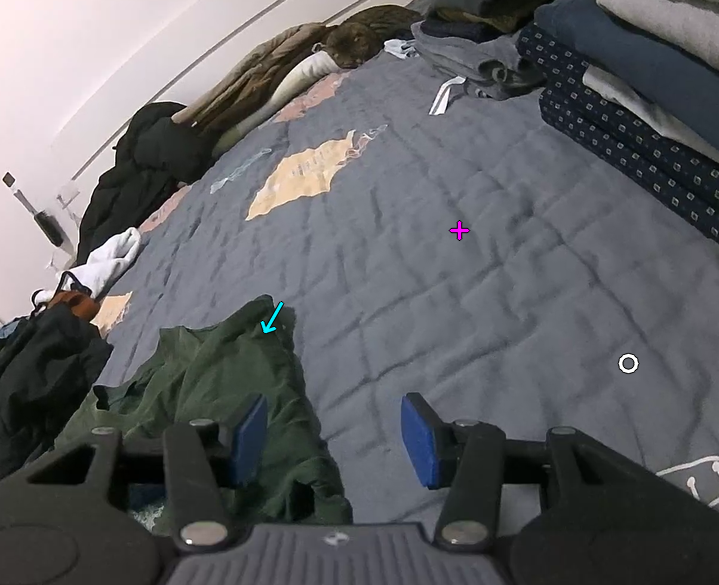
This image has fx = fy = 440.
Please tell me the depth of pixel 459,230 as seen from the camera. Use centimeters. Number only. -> 34.5
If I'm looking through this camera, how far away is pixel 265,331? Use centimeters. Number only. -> 37.1
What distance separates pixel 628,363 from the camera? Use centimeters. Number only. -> 19.0
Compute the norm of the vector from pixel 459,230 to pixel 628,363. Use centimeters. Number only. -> 18.4
